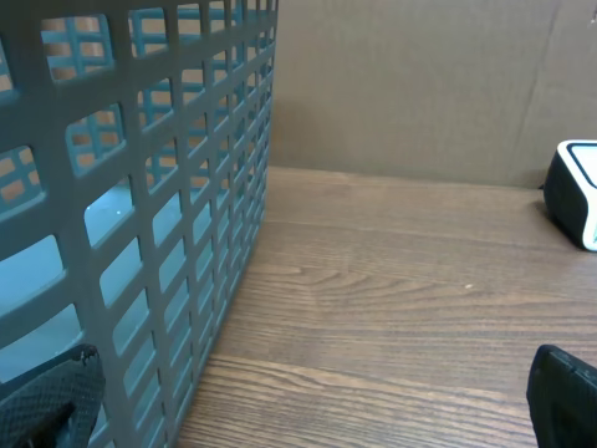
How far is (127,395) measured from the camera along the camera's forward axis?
0.147 meters

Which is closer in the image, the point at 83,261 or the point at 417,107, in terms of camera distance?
the point at 83,261

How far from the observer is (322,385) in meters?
0.283

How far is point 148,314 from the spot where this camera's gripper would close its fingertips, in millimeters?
88

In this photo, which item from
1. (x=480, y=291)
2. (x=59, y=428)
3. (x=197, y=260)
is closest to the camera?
(x=59, y=428)

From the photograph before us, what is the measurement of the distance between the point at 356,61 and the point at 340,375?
41.1cm

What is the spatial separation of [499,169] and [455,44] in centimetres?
18.5

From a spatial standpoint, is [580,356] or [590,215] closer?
[580,356]

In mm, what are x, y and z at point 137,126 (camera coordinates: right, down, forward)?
(-51, -31, 128)

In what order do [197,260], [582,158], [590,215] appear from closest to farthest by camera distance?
[197,260] → [590,215] → [582,158]

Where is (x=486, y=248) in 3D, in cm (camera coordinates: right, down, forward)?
(20.6, 2.7, 43.5)

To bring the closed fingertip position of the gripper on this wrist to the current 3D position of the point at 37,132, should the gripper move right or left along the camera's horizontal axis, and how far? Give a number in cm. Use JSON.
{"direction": "left", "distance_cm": 5.8}

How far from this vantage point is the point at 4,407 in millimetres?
69

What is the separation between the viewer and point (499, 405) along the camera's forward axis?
0.269 m

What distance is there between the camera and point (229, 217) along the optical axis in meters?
0.265

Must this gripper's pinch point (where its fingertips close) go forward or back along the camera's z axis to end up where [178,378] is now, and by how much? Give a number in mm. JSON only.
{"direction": "forward", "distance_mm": 108}

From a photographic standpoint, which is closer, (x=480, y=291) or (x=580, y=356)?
(x=580, y=356)

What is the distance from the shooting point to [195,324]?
0.219 metres

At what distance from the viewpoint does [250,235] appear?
1.163 feet

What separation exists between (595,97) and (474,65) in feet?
0.518

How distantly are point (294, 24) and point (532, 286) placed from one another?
423mm

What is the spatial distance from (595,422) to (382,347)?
255mm

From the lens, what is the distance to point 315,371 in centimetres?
29.4

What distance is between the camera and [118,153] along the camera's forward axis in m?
0.120

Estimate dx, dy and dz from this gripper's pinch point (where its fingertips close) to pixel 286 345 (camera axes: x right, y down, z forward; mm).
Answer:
(-11, 61, 220)

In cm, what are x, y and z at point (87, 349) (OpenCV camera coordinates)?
(-4.8, 2.8, 9.2)

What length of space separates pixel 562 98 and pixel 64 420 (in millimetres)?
608
